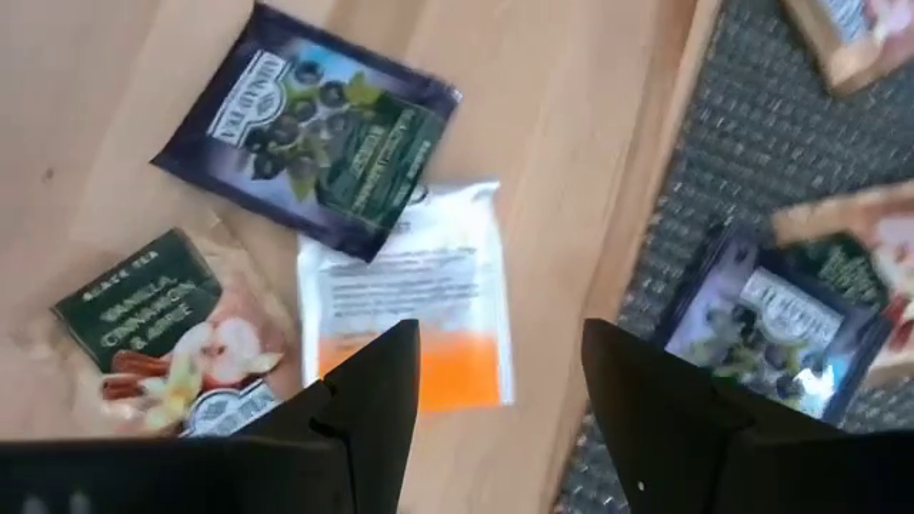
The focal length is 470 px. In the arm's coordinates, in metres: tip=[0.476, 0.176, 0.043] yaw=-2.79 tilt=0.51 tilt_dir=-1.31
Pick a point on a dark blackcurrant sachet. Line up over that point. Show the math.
Dark blackcurrant sachet: pixel (306, 137)
Where the gripper would land: (490, 334)
Gap right in the image ≈ -0.060 m
Gap up in the image ≈ 0.061 m
Image right, in the arm's axes = (cos(yaw), sin(yaw)) = (cos(-2.79), sin(-2.79)) = (-0.939, -0.344)
Image up, in the arm's axes = (-sin(yaw), cos(yaw)) = (0.344, -0.939)
Move = gap right * image right + gap up * image up = -0.060 * (-0.939, -0.344) + 0.061 * (0.344, -0.939) = (0.077, -0.037) m
Goal = tip + move = (0.476, 0.176) + (0.077, -0.037) = (0.553, 0.139) m
Length of the move = sqrt(0.077^2 + (-0.037)^2) = 0.085 m
Lined up before the move (within 0.02 m)? 0.085 >= 0.02, so no
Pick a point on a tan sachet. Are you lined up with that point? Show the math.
Tan sachet: pixel (166, 343)
Where the gripper would land: (490, 334)
Gap right in the image ≈ -0.099 m
Gap up in the image ≈ -0.004 m
Image right, in the arm's axes = (cos(yaw), sin(yaw)) = (cos(-2.79), sin(-2.79)) = (-0.939, -0.344)
Image up, in the arm's axes = (-sin(yaw), cos(yaw)) = (0.344, -0.939)
Move = gap right * image right + gap up * image up = -0.099 * (-0.939, -0.344) + (-0.004) * (0.344, -0.939) = (0.092, 0.038) m
Goal = tip + move = (0.476, 0.176) + (0.092, 0.038) = (0.568, 0.214) m
Length of the move = sqrt(0.092^2 + 0.038^2) = 0.100 m
Lined up (within 0.02 m)? 0.100 >= 0.02, so no
